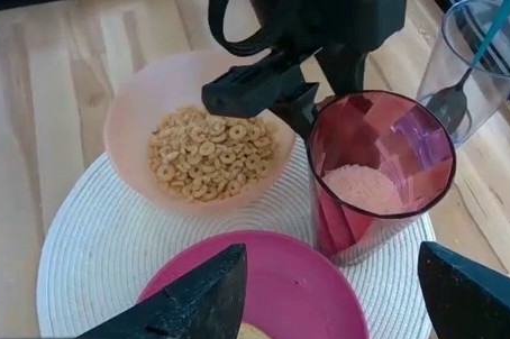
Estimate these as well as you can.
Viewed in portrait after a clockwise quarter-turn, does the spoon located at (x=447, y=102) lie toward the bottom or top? Bottom
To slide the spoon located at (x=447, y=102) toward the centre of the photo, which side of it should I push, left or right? Right
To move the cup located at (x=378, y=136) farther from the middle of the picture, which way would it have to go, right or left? Right
